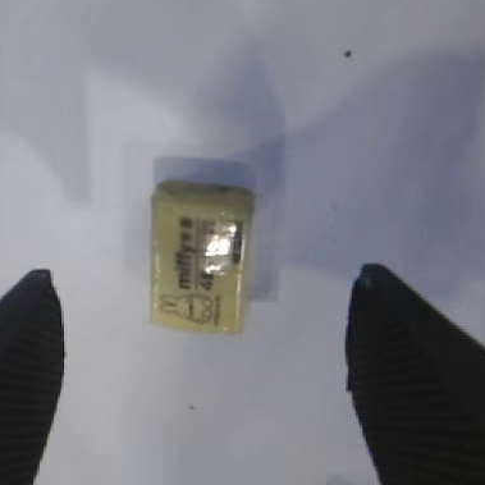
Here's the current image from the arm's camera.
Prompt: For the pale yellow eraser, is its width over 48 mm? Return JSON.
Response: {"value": false}

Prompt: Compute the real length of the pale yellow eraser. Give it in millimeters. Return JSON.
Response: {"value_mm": 33}

